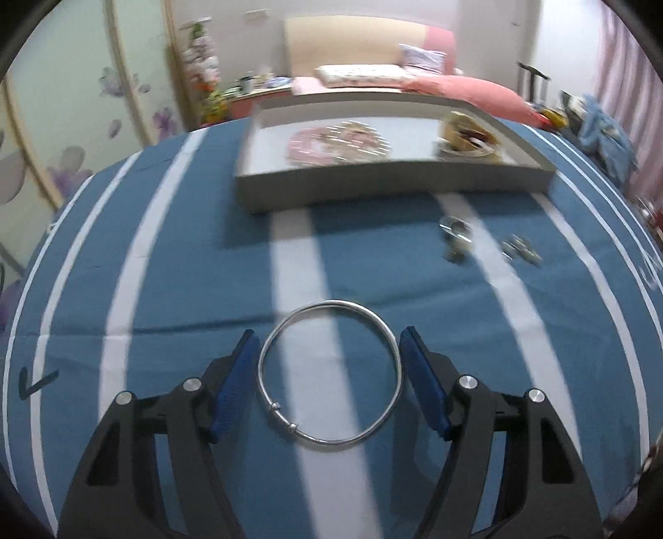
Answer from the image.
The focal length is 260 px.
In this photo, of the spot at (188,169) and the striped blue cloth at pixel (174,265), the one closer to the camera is the striped blue cloth at pixel (174,265).
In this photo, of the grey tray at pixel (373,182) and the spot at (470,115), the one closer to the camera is the grey tray at pixel (373,182).
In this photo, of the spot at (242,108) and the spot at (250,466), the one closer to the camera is the spot at (250,466).
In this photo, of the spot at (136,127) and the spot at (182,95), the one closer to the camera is the spot at (136,127).
